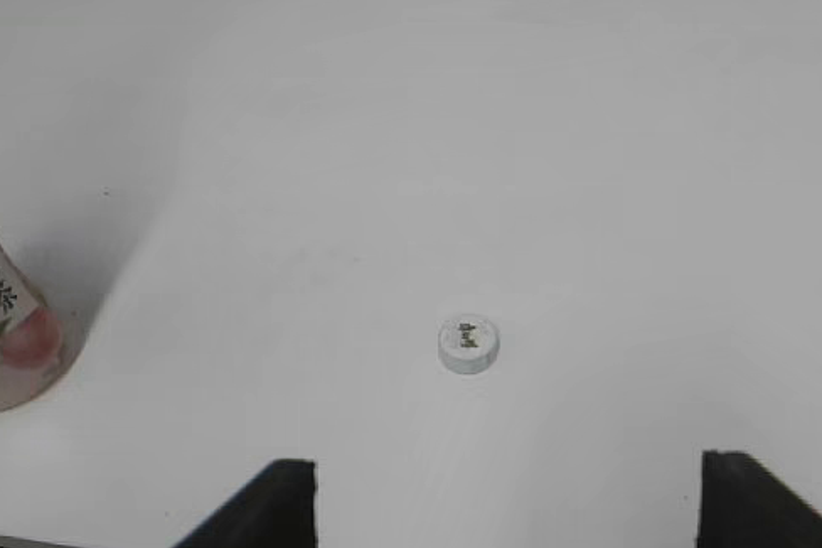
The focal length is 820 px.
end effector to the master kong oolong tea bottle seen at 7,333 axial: 24 centimetres
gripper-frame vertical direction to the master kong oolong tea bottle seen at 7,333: down
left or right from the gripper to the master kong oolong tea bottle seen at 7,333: left
